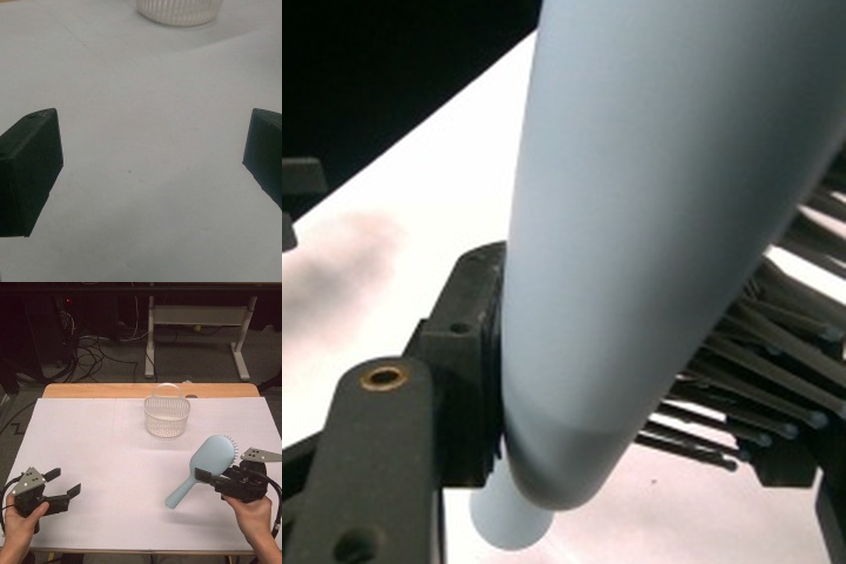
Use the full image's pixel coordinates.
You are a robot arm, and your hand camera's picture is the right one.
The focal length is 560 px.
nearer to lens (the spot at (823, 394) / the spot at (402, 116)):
spot at (823, 394)
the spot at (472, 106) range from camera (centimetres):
56
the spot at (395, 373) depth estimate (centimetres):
7
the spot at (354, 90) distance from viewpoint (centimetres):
111
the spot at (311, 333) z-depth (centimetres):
40
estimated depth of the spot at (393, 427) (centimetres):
6
